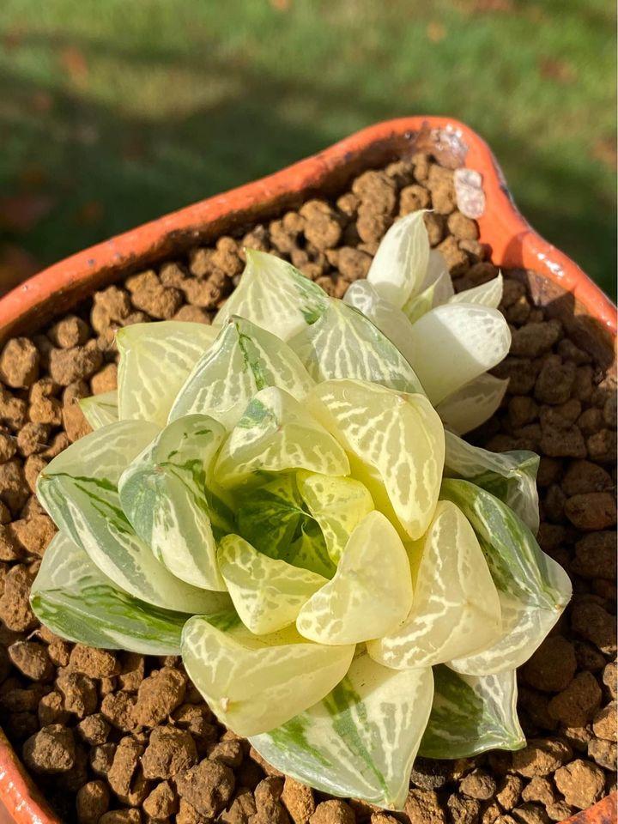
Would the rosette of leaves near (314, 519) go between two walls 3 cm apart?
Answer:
nope
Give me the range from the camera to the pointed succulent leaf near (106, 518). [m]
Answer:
Approximately 0.149 m.
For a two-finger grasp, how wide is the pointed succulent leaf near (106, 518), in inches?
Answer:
I'd estimate 0.6 in.
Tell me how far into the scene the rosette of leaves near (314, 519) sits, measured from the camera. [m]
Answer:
The rosette of leaves near (314, 519) sits about 0.154 m away.
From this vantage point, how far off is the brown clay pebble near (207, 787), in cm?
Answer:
Looks like 15.7 cm.
